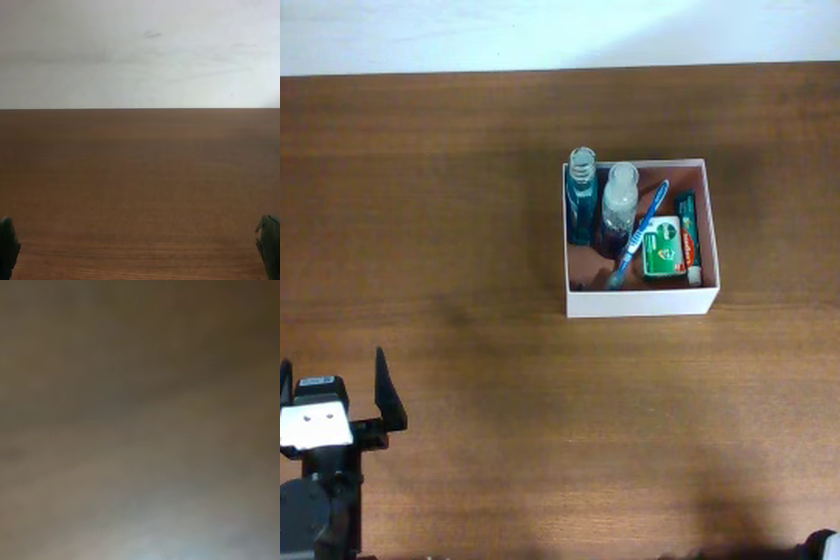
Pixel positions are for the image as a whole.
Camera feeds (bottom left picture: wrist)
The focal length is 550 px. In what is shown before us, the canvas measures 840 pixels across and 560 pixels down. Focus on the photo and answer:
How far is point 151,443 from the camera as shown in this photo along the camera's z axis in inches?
14.89

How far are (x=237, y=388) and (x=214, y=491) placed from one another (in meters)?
0.071

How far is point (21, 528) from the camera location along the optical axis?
34.4cm

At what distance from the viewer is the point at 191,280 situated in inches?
15.48

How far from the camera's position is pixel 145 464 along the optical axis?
37.7cm

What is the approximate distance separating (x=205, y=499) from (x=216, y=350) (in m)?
0.101

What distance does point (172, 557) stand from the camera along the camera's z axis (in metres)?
0.381

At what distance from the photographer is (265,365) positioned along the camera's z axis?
1.345ft

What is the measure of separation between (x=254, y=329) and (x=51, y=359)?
0.460ft

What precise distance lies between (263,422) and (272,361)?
41 mm

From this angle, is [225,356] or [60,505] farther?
[225,356]

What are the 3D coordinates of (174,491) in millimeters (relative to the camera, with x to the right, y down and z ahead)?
(22, 48, 383)

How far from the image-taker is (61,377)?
0.358 m

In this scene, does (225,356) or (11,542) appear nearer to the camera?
(11,542)

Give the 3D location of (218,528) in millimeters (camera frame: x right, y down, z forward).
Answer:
(51, 74, 394)

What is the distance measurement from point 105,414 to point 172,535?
0.094 metres

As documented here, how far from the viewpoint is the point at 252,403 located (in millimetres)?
406

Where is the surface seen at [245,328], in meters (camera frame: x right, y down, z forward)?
(0.066, -0.060, 0.406)

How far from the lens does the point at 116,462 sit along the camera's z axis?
36.9 centimetres

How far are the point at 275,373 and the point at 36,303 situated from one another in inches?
6.70
